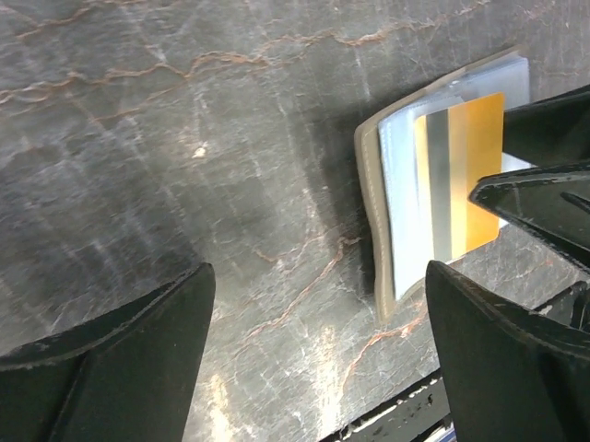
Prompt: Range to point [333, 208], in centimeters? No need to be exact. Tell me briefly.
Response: The estimated depth of point [333, 208] from the camera is 18 centimeters.

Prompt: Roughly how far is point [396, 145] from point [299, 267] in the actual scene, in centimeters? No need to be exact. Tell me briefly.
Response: Measured point to point, point [396, 145] and point [299, 267] are 7 centimeters apart.

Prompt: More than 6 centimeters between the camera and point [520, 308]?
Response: yes

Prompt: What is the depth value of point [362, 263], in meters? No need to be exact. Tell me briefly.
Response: Relative to the camera, point [362, 263] sits at a depth of 0.20 meters.

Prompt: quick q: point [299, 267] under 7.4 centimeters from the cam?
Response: no

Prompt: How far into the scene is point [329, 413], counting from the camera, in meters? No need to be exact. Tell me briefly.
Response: From the viewpoint of this photo, point [329, 413] is 0.21 meters away.

